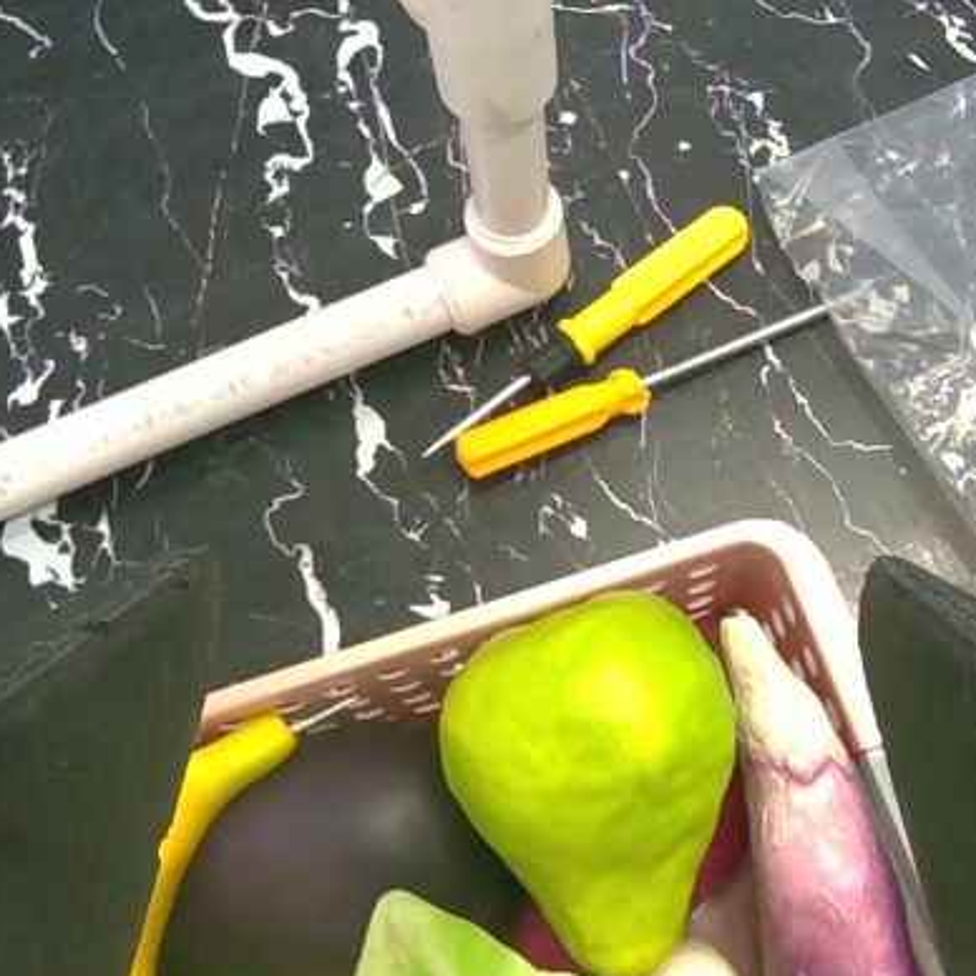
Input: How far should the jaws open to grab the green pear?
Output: 6.5cm.
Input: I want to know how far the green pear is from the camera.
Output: 24.4cm.
